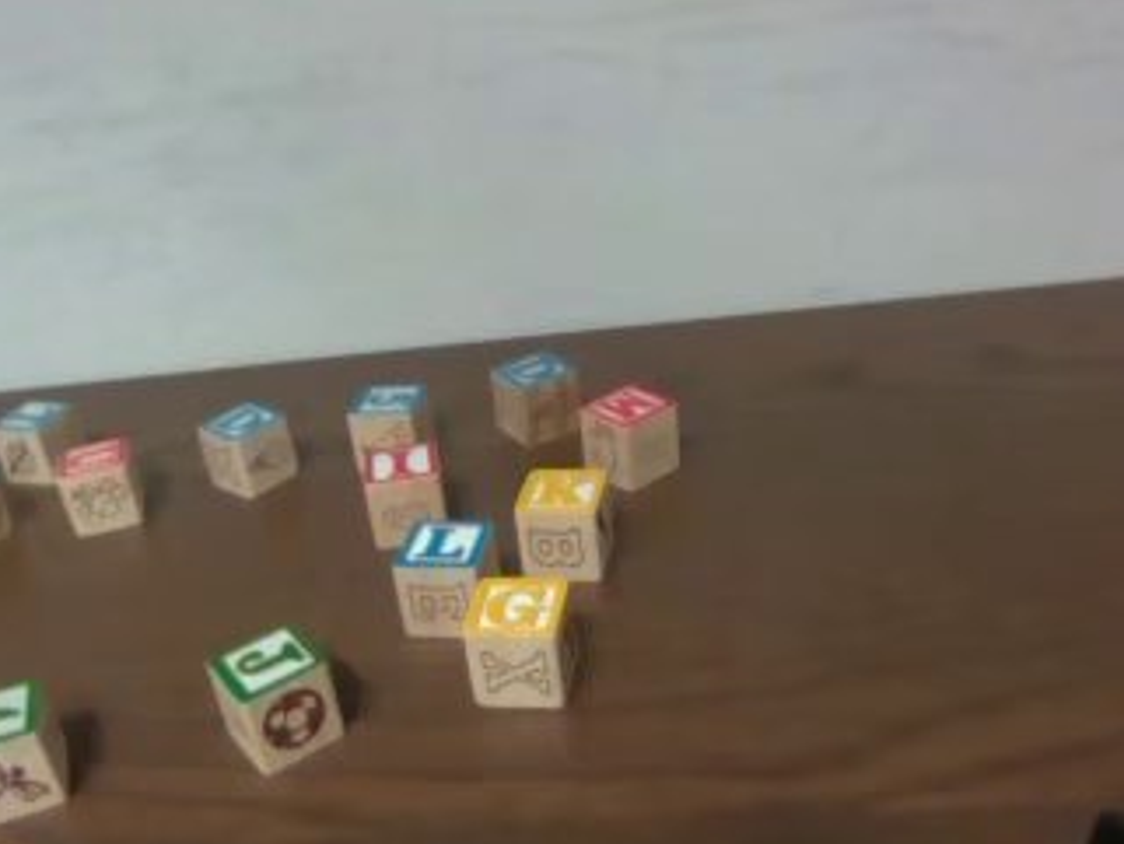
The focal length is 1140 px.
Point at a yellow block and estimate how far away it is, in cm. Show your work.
Location: (519, 607)
Opposite edges: (470, 607), (565, 607)
Size in the image = 565 - 470 = 95 px
Physical size ≈ 3.0 cm
Depth = focal length × physical size / size in the image = 1140 × 3.0 / 95 = 36.0 cm
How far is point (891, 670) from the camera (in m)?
0.355
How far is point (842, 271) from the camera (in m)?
0.585
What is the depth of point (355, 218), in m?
0.589
